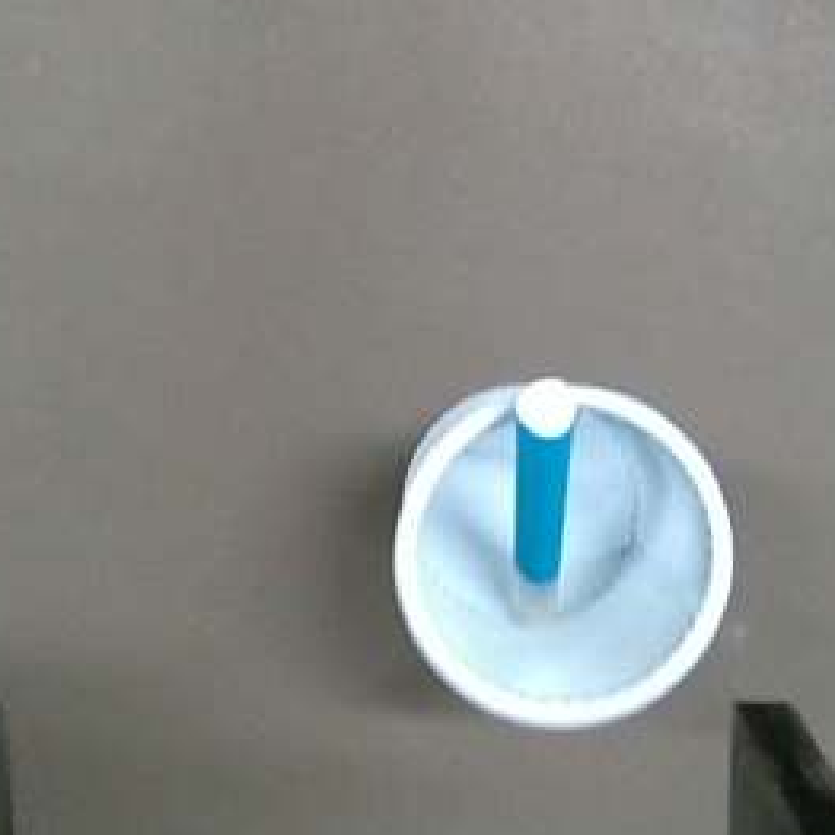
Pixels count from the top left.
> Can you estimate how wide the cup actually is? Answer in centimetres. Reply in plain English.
A gripper closing on the cup needs an opening of about 9.2cm.
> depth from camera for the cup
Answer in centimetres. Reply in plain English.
The estimated depth of the cup from the camera is 37.9cm.
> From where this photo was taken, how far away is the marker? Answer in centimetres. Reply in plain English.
The range from the camera to the marker is 33.5cm.
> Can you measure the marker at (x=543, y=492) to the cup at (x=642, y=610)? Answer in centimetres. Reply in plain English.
The actual distance between the marker and the cup is close to 7.0cm.
